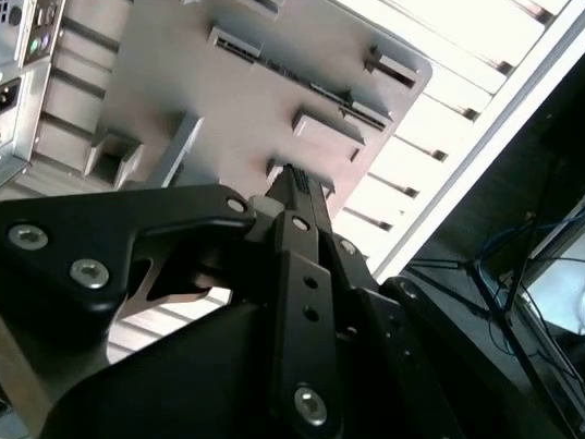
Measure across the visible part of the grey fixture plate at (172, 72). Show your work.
Physical size: about 21.2 cm
Edges: (120, 49), (394, 129)
Size in pixels = sqrt((394 - 120)^2 + (129 - 49)^2) = 285 px
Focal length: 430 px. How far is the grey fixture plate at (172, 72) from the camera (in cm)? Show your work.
Depth = focal length * physical size / size in pixels = 430 * 21.2 / 285 = 32.0 cm
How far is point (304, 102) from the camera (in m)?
0.333
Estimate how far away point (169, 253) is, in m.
0.102
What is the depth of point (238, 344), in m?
0.081
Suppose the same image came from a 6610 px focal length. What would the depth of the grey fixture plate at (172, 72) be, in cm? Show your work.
Depth = focal length * physical size / size in pixels = 6610 * 21.2 / 285 = 491.7 cm
